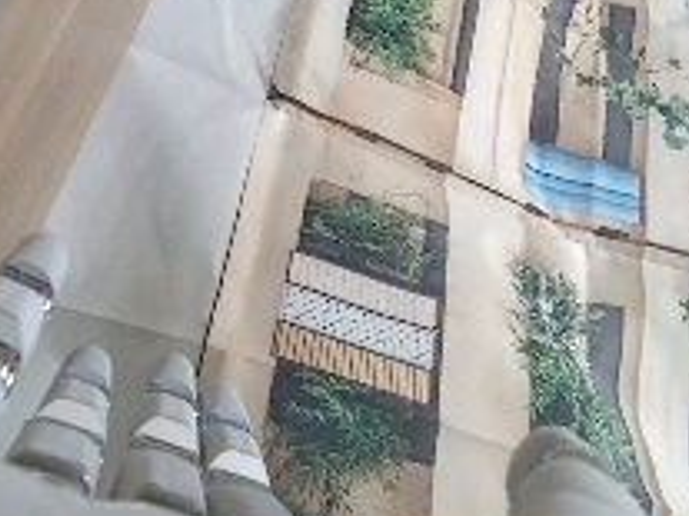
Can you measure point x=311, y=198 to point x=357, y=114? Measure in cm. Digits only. 10.7
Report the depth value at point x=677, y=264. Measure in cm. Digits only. 73.3
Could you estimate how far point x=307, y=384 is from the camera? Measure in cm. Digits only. 52.2
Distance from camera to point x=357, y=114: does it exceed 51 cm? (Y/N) Y.
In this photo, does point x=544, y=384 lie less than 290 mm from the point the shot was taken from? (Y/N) N.
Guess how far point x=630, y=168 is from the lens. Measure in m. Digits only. 0.777
